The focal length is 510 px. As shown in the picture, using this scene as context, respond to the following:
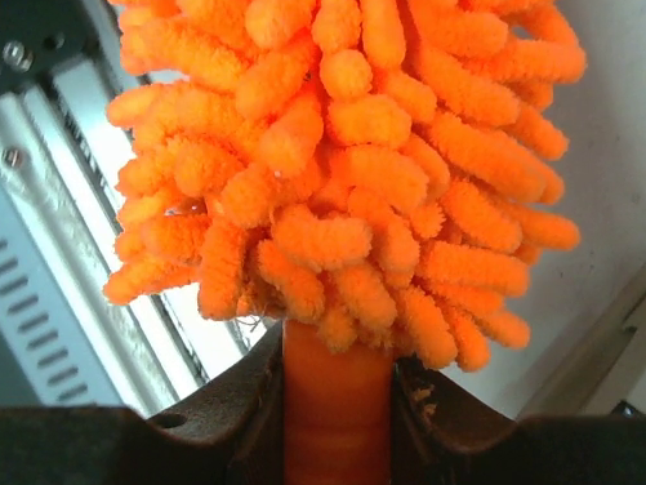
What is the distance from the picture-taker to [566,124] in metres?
0.264

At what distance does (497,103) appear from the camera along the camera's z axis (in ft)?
0.300

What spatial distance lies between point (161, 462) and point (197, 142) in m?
0.058

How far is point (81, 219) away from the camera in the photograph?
274 mm

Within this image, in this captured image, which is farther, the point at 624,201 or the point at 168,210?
the point at 624,201

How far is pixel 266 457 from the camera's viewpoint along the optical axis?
0.273ft

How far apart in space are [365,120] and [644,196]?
24.1 centimetres

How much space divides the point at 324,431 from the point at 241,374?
0.071ft

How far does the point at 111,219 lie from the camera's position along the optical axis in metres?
0.274

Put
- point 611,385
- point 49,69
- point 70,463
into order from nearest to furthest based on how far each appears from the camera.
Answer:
point 70,463, point 611,385, point 49,69

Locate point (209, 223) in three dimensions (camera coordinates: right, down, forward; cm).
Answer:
(-2.1, -0.3, 9.7)

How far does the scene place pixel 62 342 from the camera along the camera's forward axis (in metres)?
0.278

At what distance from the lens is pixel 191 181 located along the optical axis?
8.6cm

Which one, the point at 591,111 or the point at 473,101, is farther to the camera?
the point at 591,111

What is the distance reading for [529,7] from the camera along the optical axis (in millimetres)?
94

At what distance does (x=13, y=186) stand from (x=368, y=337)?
245mm

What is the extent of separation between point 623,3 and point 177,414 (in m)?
0.292

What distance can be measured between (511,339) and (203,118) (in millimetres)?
78

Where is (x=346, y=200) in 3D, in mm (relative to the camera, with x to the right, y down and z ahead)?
(4, -8, 94)

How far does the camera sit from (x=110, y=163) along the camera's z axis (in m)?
0.274

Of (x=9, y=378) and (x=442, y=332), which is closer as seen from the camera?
(x=442, y=332)

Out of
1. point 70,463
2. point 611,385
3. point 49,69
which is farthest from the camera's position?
point 49,69

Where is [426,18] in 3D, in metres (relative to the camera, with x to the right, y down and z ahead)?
(0.018, -0.039, 0.090)
